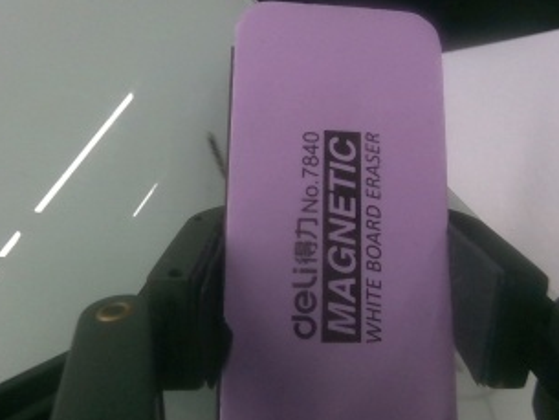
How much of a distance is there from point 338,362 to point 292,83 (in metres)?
0.06

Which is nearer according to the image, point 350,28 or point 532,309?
point 532,309

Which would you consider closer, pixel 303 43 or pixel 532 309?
pixel 532 309

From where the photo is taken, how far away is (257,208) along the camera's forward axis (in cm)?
8.1

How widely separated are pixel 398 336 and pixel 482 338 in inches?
0.63

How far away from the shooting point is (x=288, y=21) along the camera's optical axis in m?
0.09

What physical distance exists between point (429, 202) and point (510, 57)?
388 mm

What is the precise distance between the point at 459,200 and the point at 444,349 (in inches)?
10.29

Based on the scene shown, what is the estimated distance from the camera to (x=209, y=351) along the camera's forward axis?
0.237 ft

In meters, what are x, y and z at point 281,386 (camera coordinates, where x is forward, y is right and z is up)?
(0.078, 0.000, -0.035)

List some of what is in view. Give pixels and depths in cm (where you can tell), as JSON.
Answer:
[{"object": "board", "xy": [68, 176]}, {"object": "eraser", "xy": [339, 232], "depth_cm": 8.0}]

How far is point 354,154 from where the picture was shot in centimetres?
8.2

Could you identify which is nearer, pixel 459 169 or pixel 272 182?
pixel 272 182

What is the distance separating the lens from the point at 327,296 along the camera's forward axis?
0.259 ft

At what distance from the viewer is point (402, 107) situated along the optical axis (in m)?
0.08

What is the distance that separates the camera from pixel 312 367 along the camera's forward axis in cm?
7.8

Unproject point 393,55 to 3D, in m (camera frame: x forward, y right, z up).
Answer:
(0.084, 0.024, 0.033)

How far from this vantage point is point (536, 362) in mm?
64
